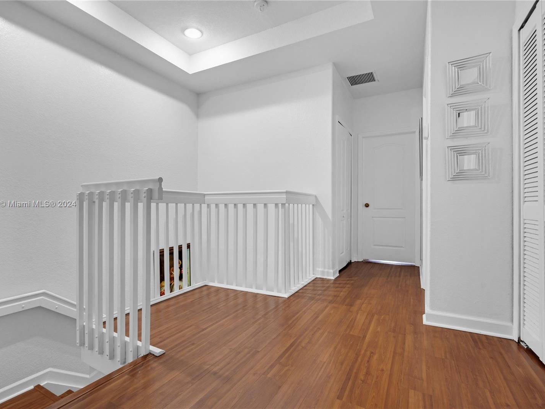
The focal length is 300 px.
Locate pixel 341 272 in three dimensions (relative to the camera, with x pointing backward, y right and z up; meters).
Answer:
(-3.98, 0.88, -0.88)

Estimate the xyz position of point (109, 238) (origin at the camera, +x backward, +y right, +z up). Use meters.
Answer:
(-1.82, -1.00, -0.21)

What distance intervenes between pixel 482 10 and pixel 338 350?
2.35 meters

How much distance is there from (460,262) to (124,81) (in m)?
3.67

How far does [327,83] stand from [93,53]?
2564mm

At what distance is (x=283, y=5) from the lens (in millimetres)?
2968

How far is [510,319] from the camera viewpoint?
1.98 meters

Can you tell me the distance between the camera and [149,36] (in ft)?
10.7

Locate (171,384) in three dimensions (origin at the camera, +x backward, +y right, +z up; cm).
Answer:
(-143, -48, -86)

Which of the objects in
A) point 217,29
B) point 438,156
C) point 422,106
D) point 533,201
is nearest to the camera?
point 533,201

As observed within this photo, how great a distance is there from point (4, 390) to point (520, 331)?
3.66m

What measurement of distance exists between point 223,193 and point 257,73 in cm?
182

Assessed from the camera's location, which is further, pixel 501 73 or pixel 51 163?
pixel 51 163

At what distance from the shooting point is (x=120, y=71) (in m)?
3.33

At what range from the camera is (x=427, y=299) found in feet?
7.33

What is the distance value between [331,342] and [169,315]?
1258 millimetres

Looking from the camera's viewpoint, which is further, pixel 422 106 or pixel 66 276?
pixel 422 106

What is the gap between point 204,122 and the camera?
14.9 feet

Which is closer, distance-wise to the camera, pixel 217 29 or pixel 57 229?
pixel 57 229

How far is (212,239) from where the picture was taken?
444cm

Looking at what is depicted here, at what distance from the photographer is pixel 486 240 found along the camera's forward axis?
204 centimetres

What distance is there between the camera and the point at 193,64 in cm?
386

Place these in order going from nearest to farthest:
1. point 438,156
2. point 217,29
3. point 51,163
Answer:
point 438,156 → point 51,163 → point 217,29
